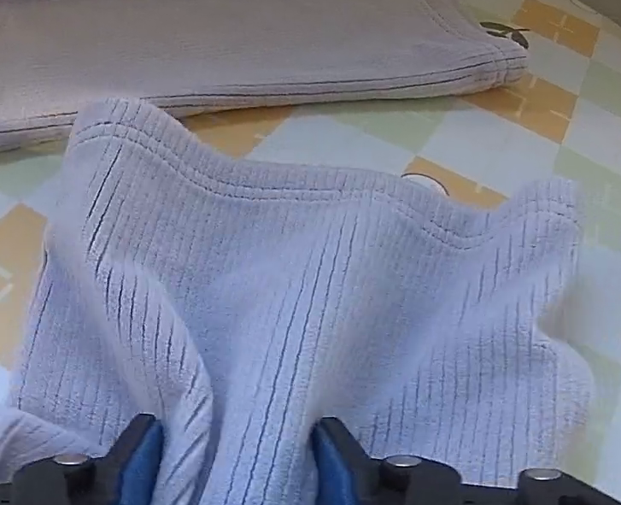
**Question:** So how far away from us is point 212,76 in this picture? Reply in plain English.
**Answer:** Along the camera's viewing axis, point 212,76 is 26.9 cm out.

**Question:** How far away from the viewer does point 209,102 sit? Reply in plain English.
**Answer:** From the lens, point 209,102 is about 25.3 cm away.

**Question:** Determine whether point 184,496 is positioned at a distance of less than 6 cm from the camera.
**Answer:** No

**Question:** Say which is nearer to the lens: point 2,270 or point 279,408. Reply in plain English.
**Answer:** When point 2,270 and point 279,408 are compared by distance to the camera, the closer is point 279,408.

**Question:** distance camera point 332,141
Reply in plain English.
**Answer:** The range from the camera to point 332,141 is 25.4 cm.

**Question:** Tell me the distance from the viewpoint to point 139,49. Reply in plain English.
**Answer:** Relative to the camera, point 139,49 sits at a depth of 27.6 cm.

